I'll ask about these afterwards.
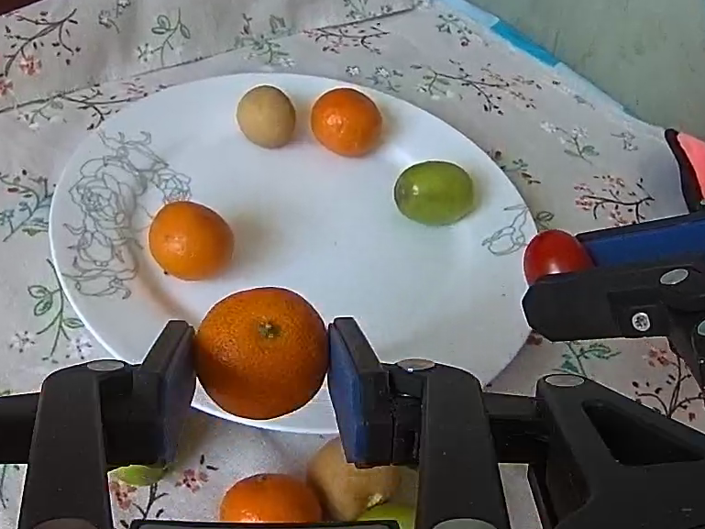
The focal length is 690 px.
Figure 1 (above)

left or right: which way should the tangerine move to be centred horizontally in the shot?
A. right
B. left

A. right

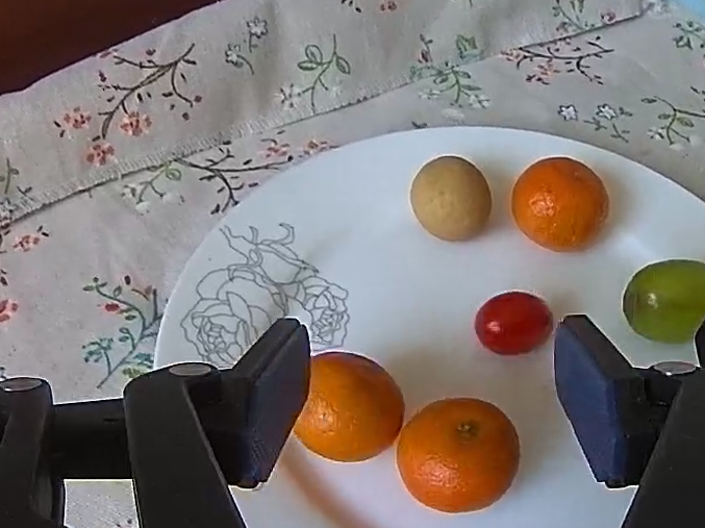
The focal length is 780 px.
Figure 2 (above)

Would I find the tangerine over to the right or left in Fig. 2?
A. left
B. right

B. right

